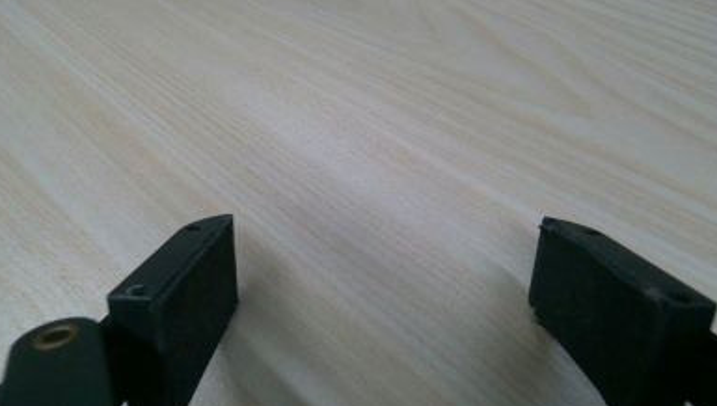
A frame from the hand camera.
From the camera's point of view, is the point at x=175, y=388 or the point at x=164, y=101 farther away? -> point at x=164, y=101
Straight-line distance, the point at x=635, y=388 to the point at x=660, y=207? Report lengths in centimetres. Number only. -> 7.6
distance from camera to the point at x=660, y=207? Report lengths in centimetres. Number only. -> 11.9
Of the point at x=116, y=207 and the point at x=97, y=97, which is a longer way from the camera? -> point at x=97, y=97
Can you tell how far the point at x=635, y=388 is from the camera? Report lengths in centimetres. Number only. -> 6.3
Now find how far the point at x=116, y=207 is from the point at x=175, y=388. Report lengths in centimetres. Number only. -> 7.1
